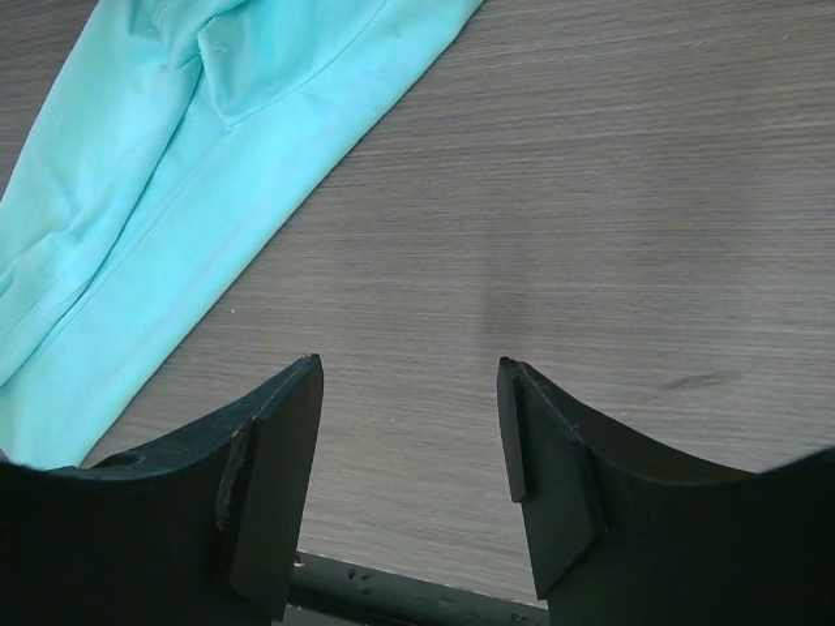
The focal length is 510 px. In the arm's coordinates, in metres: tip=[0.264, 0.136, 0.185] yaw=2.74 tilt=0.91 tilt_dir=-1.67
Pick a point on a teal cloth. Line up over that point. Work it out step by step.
Teal cloth: at (196, 118)
Spot straight below the gripper: (512, 338)
Error right in the image: about -0.235 m
Error up in the image: about 0.157 m
Image right, in the arm's axes = (cos(yaw), sin(yaw)) = (cos(2.74), sin(2.74)) = (-0.920, 0.391)
Image up, in the arm's axes = (-sin(yaw), cos(yaw)) = (-0.391, -0.920)
Move = error right * image right + error up * image up = -0.235 * (-0.920, 0.391) + 0.157 * (-0.391, -0.920) = (0.155, -0.236) m
Target = tip + move = (0.264, 0.136) + (0.155, -0.236) = (0.419, -0.100) m
Length of the move = sqrt(0.155^2 + (-0.236)^2) = 0.282 m
Already lined up (within 0.02 m)? 0.282 >= 0.02, so no
